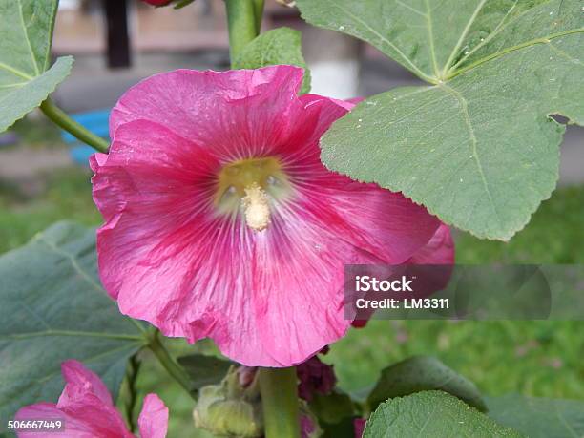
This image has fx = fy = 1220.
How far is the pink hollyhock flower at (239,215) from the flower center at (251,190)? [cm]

0.9

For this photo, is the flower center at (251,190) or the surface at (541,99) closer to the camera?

surface at (541,99)

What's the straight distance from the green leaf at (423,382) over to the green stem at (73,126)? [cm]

15.3

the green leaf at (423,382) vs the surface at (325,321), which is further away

green leaf at (423,382)

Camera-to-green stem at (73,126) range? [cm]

38.4

